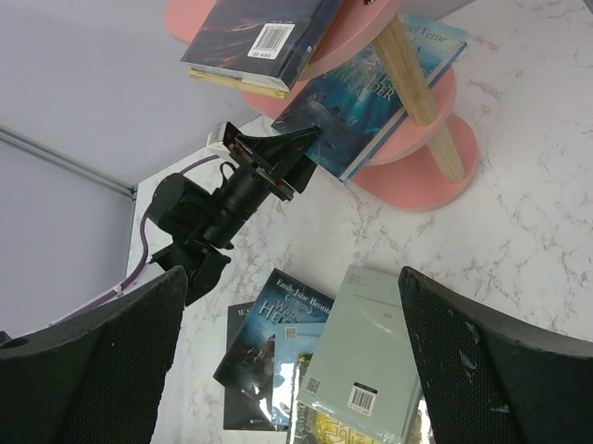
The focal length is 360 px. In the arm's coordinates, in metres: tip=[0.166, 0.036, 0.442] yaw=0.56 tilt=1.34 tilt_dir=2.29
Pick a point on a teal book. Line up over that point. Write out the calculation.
Teal book: pixel (361, 378)
Spot straight below the gripper: (473, 348)
Gap right in the picture ≈ -0.136 m
Gap up in the picture ≈ -0.035 m
Picture right, in the arm's axes = (cos(yaw), sin(yaw)) = (cos(0.56), sin(0.56)) = (0.847, 0.531)
Picture up, in the arm's axes = (-sin(yaw), cos(yaw)) = (-0.531, 0.847)
Move = gap right × picture right + gap up × picture up = -0.136 × (0.847, 0.531) + (-0.035) × (-0.531, 0.847) = (-0.097, -0.102) m
Target = tip + move = (0.166, 0.036) + (-0.097, -0.102) = (0.069, -0.066) m
Length of the move = √((-0.097)² + (-0.102)²) = 0.141 m
Lined up before the move (within 0.02 m)? 0.141 ≥ 0.02, so no
